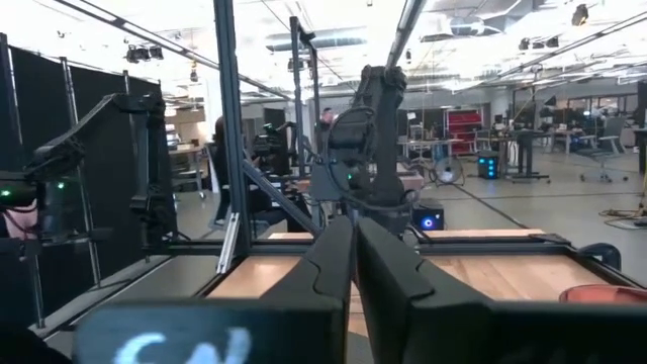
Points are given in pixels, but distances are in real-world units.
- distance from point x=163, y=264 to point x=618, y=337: 311 cm.
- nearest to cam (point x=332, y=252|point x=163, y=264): Point x=332, y=252.
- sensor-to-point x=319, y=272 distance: 7 cm.
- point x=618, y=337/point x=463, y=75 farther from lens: Point x=463, y=75.
